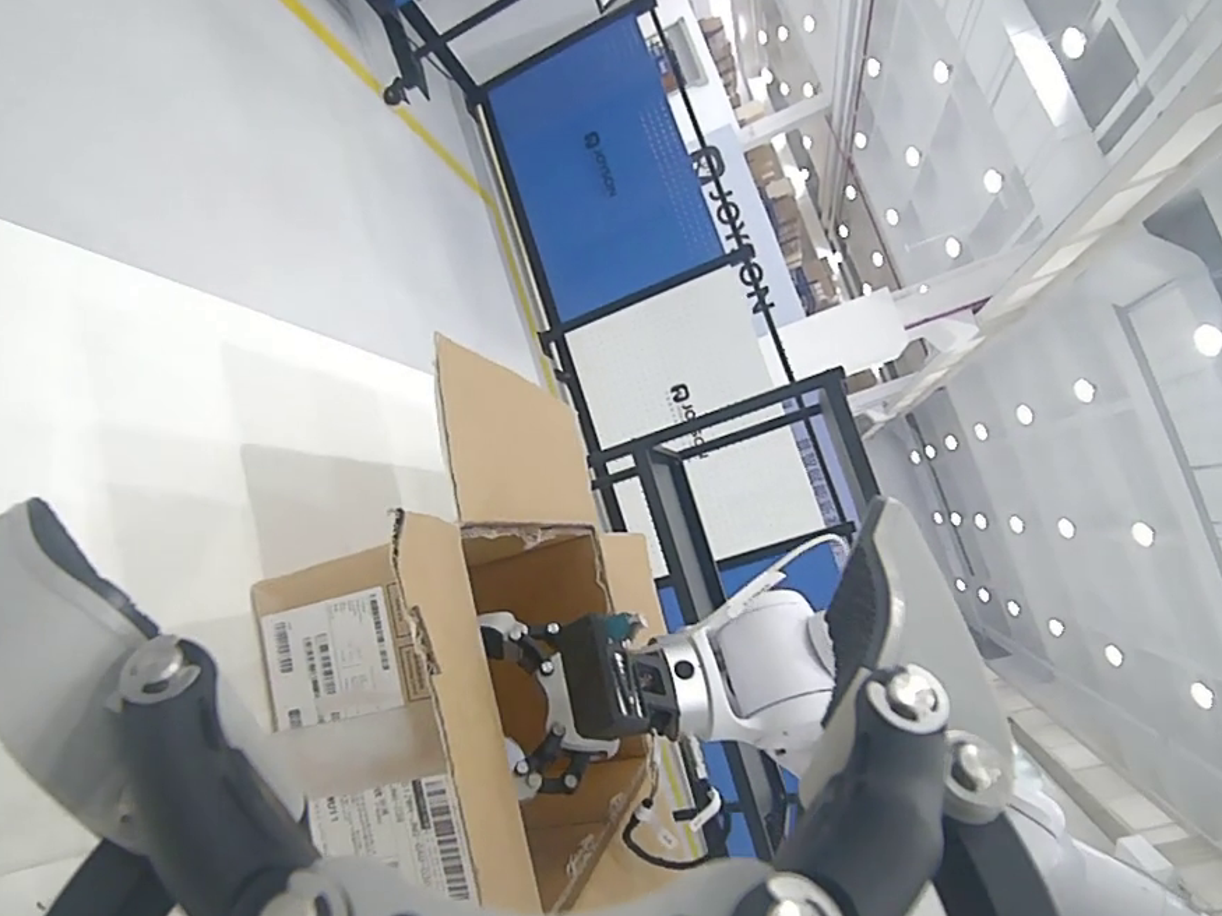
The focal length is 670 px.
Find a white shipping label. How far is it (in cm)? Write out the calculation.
Pixel: (334, 658)
Edge pixels: (319, 603), (344, 718)
Apparent span = √((344 − 319)² + (718 − 603)²) = 118 px
True span ≈ 7.2 cm
Depth = focal length × true span / apparent span = 670 × 7.2 / 118 = 40.9 cm
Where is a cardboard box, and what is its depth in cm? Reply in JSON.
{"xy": [395, 714], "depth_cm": 38.5}
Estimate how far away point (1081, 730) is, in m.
5.987
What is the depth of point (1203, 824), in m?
4.896
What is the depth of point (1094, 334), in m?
5.052
